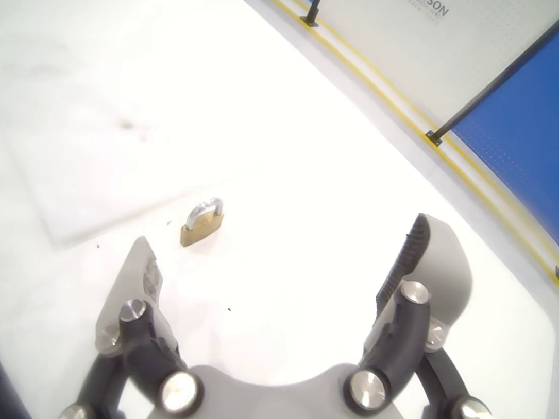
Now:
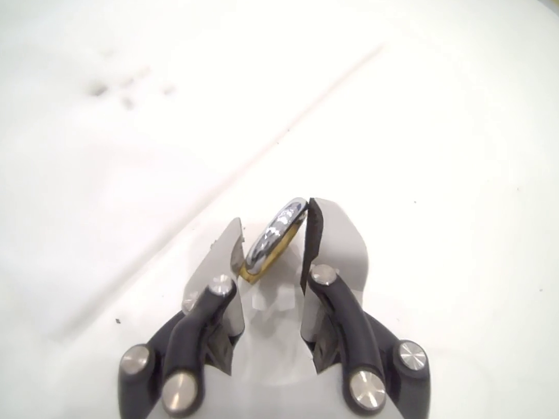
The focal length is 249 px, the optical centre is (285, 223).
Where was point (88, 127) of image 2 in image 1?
[114, 143]
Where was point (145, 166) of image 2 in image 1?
[141, 172]
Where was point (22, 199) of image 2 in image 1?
[59, 167]
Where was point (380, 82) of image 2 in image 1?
[284, 168]
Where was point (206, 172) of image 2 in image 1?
[175, 185]
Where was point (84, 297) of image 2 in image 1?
[80, 228]
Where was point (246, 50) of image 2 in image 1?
[216, 132]
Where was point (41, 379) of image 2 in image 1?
[32, 268]
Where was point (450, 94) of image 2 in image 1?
[320, 184]
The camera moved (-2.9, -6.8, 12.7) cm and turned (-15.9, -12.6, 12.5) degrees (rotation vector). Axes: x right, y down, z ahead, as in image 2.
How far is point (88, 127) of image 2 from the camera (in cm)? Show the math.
Same point in image 1: (114, 143)
Lens distortion: too large to triangulate
Depth by eye: about 15.7 cm
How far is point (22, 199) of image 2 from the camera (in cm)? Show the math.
Same point in image 1: (59, 167)
Lens distortion: too large to triangulate
Depth by eye: about 14.2 cm
